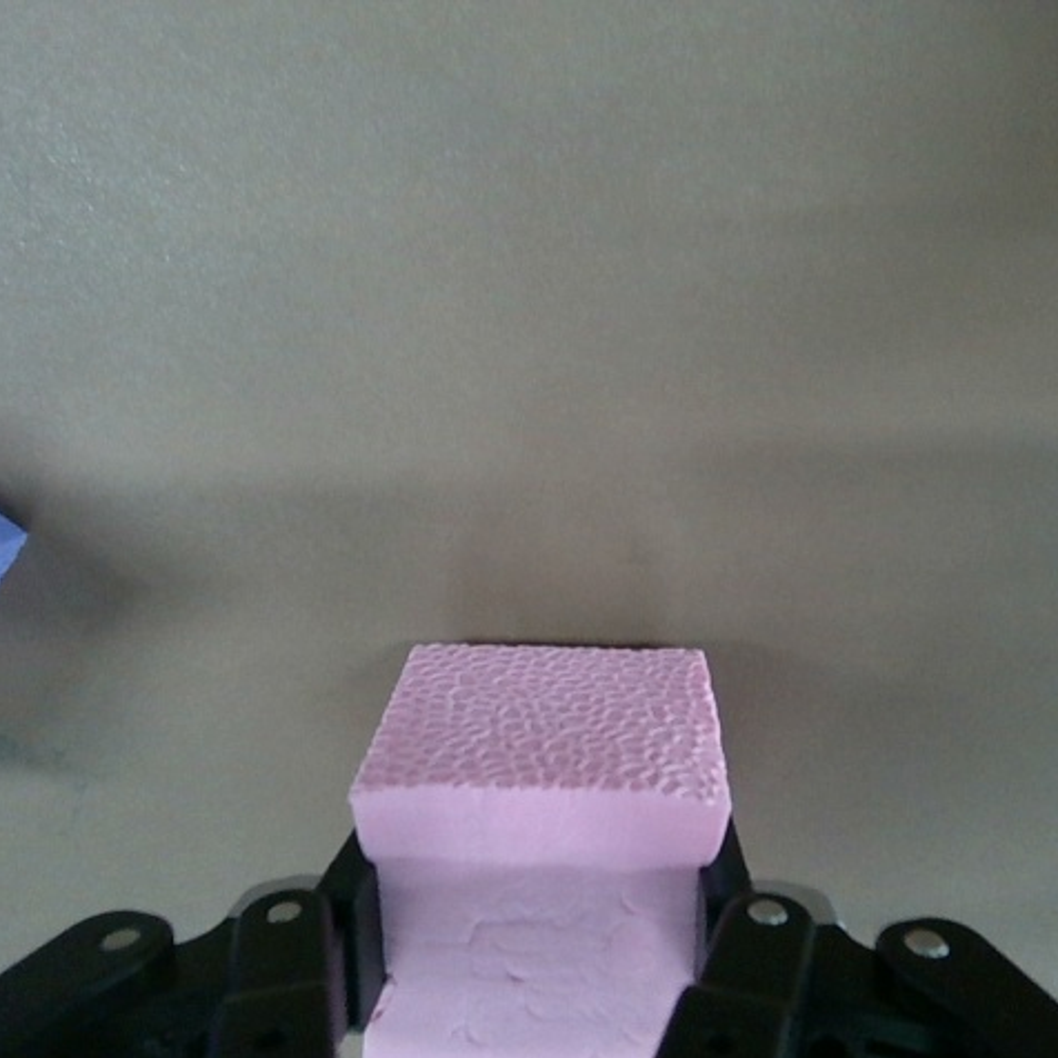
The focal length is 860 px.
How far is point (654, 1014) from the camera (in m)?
0.143
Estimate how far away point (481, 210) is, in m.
0.170
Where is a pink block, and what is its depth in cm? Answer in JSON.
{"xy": [539, 799], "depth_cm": 13.0}
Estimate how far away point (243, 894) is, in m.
0.201
